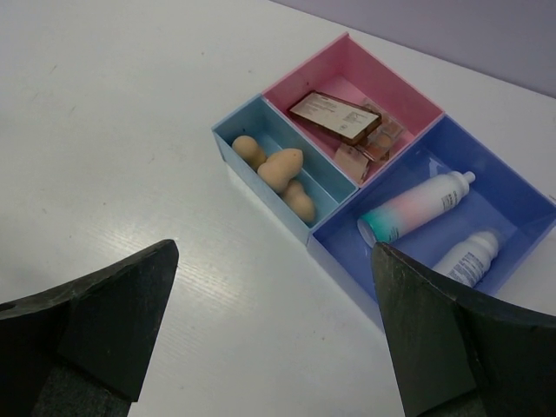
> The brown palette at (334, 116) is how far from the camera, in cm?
42.5 centimeters
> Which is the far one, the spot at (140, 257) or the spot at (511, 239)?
The spot at (511, 239)
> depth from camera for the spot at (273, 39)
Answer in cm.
53.5 centimeters
